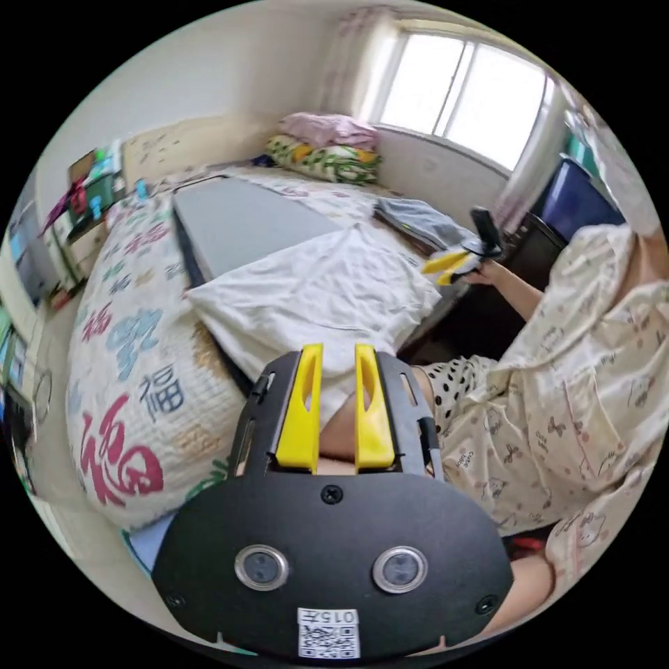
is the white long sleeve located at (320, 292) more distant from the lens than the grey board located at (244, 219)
nope
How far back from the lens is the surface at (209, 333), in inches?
14 in
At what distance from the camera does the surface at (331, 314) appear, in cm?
42 cm
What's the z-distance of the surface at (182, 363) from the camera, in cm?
31 cm
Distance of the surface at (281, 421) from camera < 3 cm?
nope
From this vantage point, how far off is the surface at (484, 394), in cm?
29 cm
